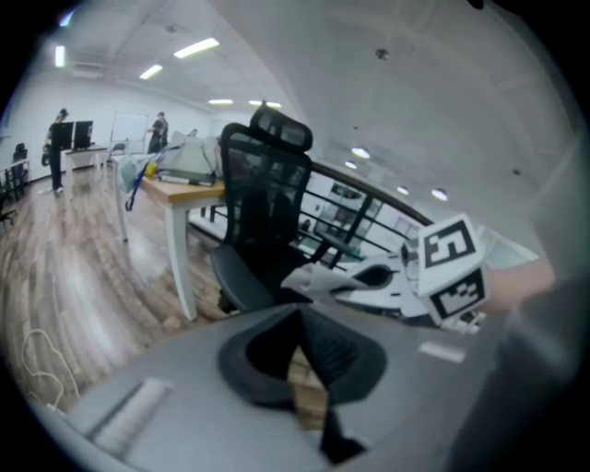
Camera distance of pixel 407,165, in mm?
approximately 3714 mm
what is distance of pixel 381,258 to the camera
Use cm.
approximately 18.6 cm
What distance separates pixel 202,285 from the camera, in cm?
approximately 87.2 cm
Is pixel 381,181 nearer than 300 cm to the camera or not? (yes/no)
no
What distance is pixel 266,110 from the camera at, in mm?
approximately 450 mm
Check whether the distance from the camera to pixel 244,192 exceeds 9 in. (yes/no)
yes
